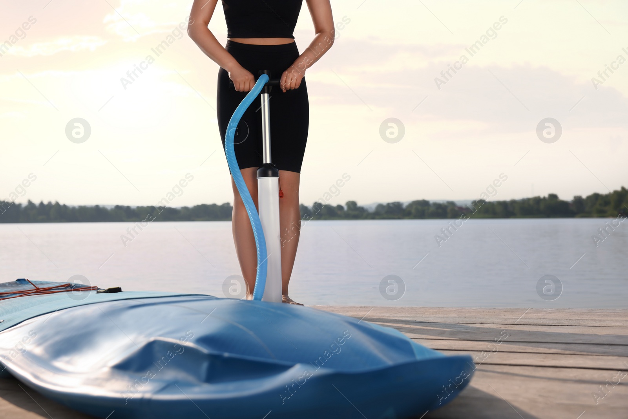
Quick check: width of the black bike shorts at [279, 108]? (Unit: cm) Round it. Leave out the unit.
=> 37
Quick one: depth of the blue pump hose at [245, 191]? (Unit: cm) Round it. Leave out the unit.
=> 239
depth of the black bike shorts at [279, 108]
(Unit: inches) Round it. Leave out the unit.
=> 105
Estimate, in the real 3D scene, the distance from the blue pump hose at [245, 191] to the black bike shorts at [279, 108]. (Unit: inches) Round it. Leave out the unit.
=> 18
